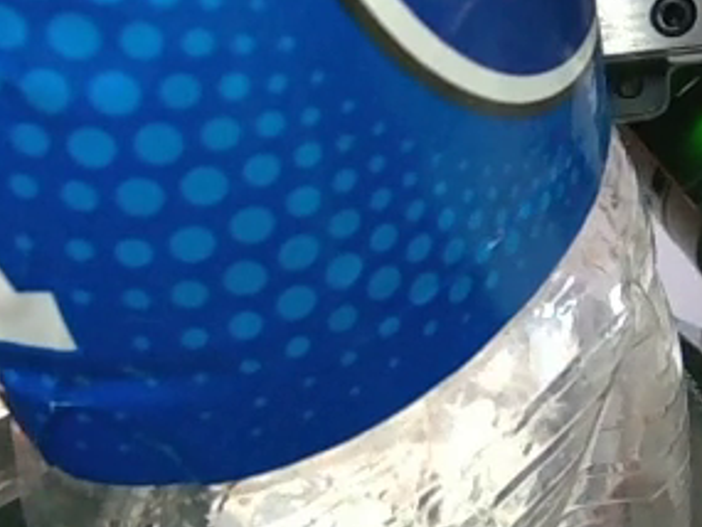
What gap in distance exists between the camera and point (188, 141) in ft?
0.20

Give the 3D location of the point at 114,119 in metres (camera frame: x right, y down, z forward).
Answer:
(-0.014, -0.009, 0.061)

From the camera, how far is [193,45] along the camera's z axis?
60 millimetres

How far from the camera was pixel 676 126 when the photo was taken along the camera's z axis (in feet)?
0.71

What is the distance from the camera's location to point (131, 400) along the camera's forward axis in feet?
0.23

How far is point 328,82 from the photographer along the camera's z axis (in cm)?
6.2

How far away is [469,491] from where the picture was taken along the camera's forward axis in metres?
0.08

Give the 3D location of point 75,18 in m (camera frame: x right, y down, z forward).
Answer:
(-0.016, -0.014, 0.058)

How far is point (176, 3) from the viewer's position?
59mm

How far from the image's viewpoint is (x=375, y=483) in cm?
7.8

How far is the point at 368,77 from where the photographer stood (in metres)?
0.06
